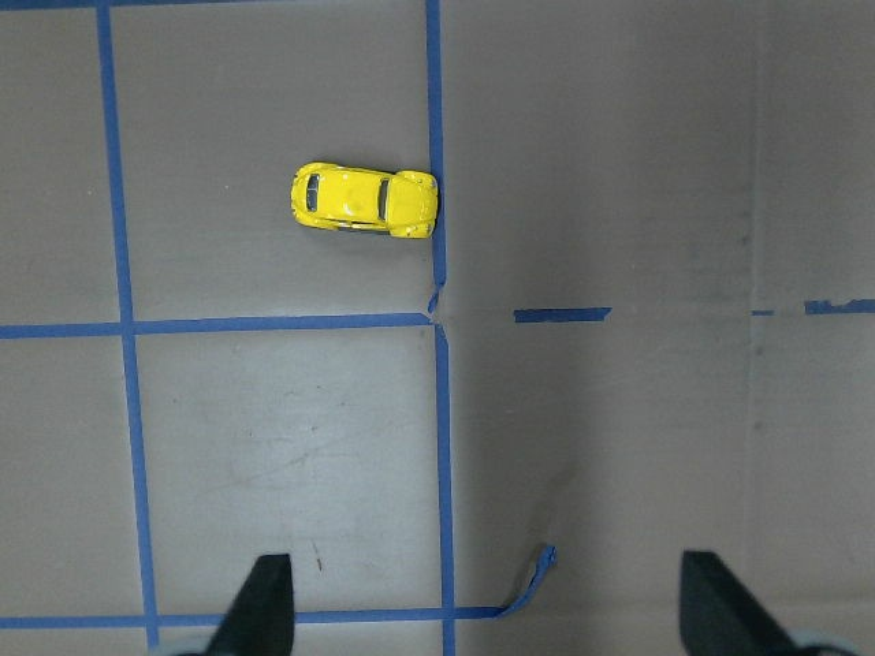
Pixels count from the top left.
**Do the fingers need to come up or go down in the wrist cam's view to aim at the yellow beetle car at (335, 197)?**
up

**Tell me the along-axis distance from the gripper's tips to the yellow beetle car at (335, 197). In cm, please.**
29.6 cm

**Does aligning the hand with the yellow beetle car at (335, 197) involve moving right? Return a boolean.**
false

